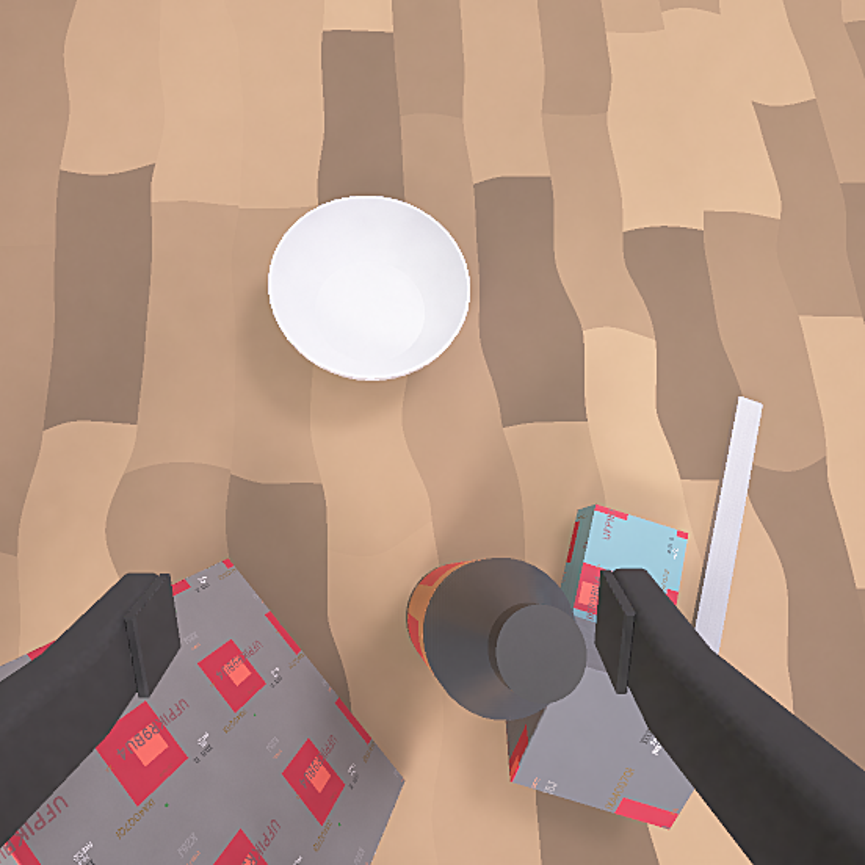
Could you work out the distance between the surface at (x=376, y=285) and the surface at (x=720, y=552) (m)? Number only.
0.288
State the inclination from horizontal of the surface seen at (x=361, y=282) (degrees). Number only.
0
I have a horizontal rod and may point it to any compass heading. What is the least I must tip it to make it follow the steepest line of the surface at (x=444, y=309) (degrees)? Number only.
52
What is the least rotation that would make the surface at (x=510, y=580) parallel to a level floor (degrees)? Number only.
62
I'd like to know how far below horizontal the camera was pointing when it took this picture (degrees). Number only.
75
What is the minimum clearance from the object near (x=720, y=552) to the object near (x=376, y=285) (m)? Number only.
0.204
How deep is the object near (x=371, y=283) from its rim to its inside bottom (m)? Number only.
0.038
